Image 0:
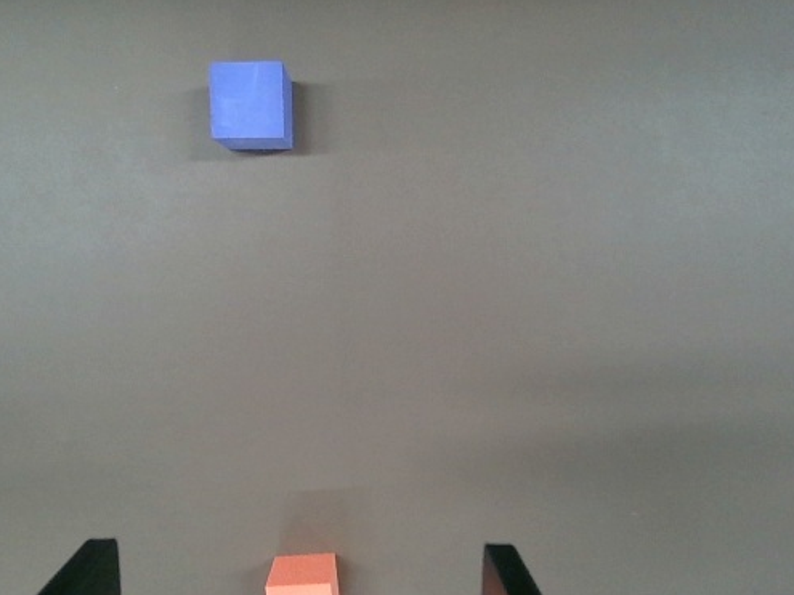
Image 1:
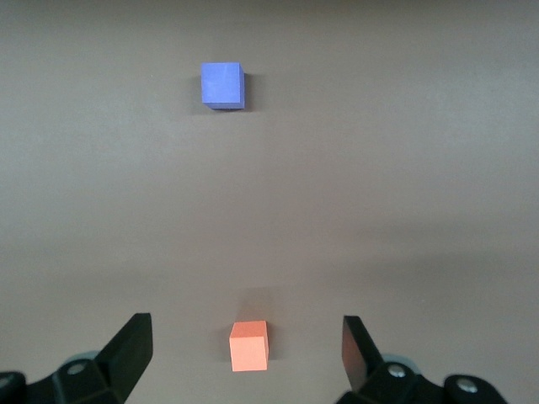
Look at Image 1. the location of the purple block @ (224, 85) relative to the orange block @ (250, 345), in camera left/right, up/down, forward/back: 4 centimetres left, 43 centimetres up and 6 centimetres back
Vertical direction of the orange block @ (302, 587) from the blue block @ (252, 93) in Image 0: down
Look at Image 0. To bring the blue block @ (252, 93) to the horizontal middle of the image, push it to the right.
